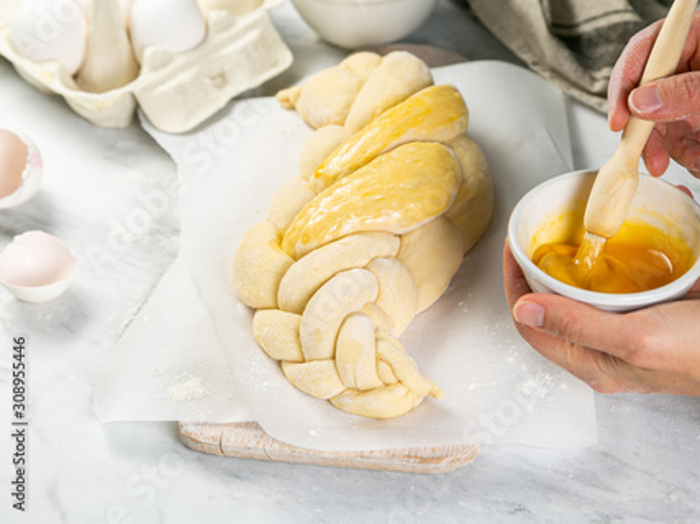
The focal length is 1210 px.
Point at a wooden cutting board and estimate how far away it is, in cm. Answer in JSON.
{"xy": [366, 459], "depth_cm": 71.2}
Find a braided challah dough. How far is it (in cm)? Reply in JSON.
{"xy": [364, 230], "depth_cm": 75.3}
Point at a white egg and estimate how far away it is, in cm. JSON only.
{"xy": [50, 30], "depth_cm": 86.8}
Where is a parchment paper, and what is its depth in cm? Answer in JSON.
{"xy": [438, 333], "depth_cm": 77.1}
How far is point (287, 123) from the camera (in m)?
0.90
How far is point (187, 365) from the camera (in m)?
0.74
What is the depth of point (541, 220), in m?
0.71
